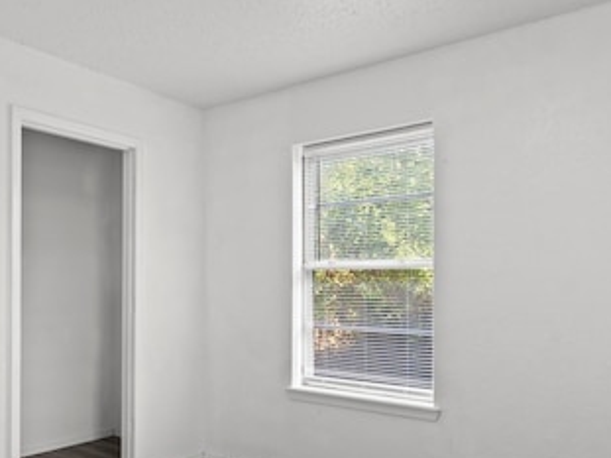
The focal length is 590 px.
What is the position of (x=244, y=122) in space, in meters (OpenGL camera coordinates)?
(-0.45, 0.73, -4.20)

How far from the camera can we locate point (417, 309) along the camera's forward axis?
137 inches

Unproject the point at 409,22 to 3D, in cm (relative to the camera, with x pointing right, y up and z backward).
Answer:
(49, 101, -313)

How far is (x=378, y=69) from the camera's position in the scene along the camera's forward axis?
3665 millimetres

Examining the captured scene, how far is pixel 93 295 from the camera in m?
4.70

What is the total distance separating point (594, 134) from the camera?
3.00 m

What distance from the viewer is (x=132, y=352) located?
147 inches

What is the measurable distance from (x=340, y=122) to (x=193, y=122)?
3.87 ft

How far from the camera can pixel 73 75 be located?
3.45m

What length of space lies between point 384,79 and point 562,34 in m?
0.93

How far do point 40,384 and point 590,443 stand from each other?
11.9 feet

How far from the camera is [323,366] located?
12.6 feet

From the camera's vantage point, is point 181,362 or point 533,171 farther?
point 181,362

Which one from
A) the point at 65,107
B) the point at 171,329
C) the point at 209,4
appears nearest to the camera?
the point at 209,4

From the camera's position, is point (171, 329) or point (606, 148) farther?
point (171, 329)

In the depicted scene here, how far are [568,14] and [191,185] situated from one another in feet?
8.10

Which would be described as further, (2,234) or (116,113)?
(116,113)

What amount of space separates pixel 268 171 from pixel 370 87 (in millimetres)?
856

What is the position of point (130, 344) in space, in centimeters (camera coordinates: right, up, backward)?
(-117, -77, -374)

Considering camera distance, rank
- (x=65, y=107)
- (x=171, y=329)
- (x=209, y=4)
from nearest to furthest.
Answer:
(x=209, y=4), (x=65, y=107), (x=171, y=329)

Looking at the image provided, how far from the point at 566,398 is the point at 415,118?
5.45ft

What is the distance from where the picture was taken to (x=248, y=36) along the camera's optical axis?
3199mm

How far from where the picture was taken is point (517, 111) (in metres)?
3.21
